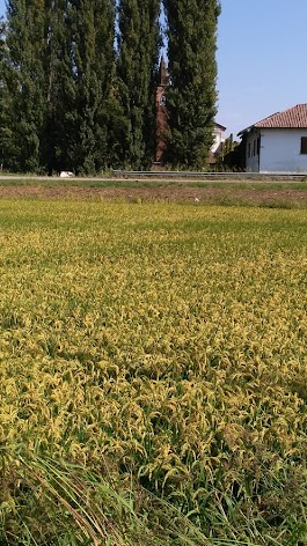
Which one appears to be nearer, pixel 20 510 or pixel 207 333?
pixel 20 510

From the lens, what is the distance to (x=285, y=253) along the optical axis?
25.2 feet

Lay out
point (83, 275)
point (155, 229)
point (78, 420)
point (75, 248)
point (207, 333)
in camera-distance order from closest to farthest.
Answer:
point (78, 420) → point (207, 333) → point (83, 275) → point (75, 248) → point (155, 229)

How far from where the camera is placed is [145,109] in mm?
39207

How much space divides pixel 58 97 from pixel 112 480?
39.8 m

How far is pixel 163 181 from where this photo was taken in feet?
90.9

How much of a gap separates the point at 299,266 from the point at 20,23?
37.1 m

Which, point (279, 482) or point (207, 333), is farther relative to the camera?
point (207, 333)

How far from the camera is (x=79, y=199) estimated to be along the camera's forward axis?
22025 mm

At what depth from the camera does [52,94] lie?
3985cm

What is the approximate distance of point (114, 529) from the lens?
193 cm

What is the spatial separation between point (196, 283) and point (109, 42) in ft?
121

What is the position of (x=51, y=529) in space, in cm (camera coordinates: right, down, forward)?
(-31, 77, 194)

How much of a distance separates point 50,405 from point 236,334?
1317 millimetres

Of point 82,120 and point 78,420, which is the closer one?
point 78,420

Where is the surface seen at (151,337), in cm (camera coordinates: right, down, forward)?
(-1, 35, 343)

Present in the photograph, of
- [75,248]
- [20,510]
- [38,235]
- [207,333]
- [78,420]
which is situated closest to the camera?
[20,510]

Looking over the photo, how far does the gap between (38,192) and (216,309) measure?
65.9ft

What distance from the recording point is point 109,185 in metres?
26.3

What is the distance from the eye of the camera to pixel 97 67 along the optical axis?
38.7 metres

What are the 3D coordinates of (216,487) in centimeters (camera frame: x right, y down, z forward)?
(22, 76, 223)

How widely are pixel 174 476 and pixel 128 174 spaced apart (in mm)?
32448

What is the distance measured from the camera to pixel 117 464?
2166 mm
